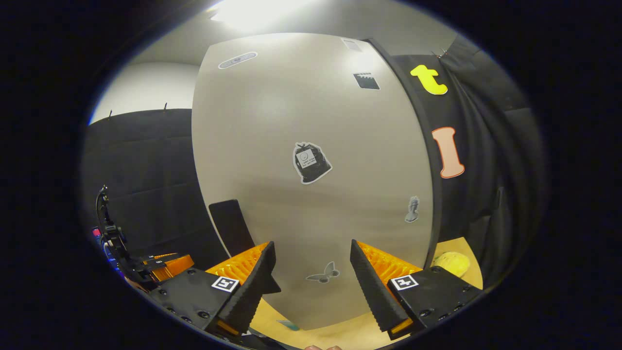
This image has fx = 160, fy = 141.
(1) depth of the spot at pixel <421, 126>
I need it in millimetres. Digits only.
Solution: 228
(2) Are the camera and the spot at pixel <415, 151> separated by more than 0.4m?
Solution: no
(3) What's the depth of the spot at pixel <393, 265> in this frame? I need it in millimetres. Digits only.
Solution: 90
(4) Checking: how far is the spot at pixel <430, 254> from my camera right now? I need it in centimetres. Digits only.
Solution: 25.1
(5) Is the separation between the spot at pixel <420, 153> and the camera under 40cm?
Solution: yes
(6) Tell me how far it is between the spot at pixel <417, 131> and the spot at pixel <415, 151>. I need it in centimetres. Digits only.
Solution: 4.7
